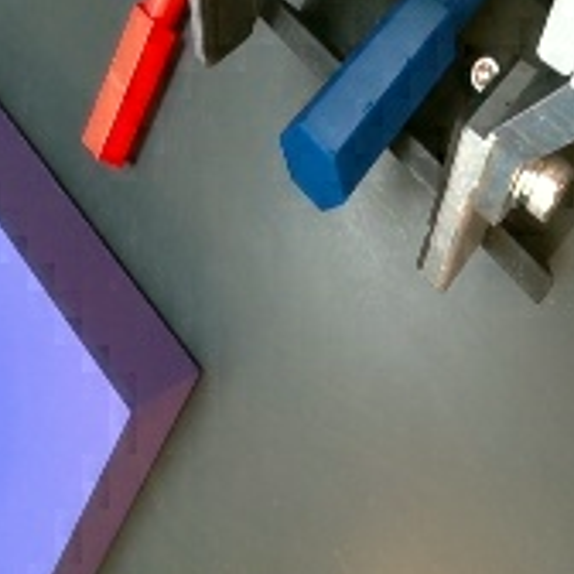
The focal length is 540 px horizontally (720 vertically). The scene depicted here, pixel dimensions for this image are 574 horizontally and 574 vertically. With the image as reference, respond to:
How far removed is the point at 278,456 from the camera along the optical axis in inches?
9.67

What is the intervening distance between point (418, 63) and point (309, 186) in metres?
0.04

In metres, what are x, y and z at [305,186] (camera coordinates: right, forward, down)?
(0.005, 0.148, -0.021)

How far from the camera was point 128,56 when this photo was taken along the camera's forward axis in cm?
23.3

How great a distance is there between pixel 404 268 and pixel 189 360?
105mm

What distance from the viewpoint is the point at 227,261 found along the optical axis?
247mm

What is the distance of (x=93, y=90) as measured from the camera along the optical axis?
10.54 inches

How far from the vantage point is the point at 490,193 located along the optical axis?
0.11 m

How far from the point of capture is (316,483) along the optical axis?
23.9cm

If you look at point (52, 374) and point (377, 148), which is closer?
point (377, 148)

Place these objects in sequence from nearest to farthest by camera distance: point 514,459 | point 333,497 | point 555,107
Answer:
point 555,107 < point 514,459 < point 333,497

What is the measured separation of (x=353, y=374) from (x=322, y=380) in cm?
1.4

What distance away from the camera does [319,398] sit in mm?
235

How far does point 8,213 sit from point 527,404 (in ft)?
0.74

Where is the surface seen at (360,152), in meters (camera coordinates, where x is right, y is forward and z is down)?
(0.019, 0.139, -0.027)

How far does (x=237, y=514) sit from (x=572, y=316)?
15.9cm

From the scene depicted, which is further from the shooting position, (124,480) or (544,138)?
(124,480)

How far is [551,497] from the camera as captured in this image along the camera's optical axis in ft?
0.66

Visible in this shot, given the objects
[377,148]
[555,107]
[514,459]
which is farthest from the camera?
[514,459]

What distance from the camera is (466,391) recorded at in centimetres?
21.0

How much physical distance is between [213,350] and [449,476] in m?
0.11

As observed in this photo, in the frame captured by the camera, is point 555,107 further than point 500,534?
No

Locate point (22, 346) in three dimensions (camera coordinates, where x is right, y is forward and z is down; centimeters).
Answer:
(-11.2, 22.9, 1.9)
